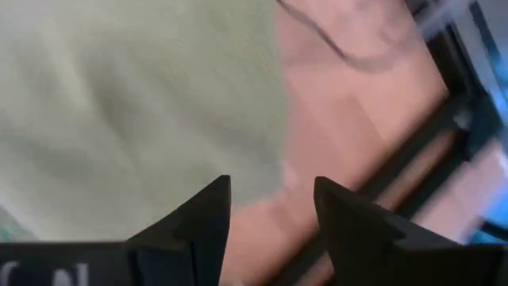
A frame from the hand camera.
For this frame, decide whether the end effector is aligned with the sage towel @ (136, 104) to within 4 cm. no
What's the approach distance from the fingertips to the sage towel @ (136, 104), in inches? 3.8 in
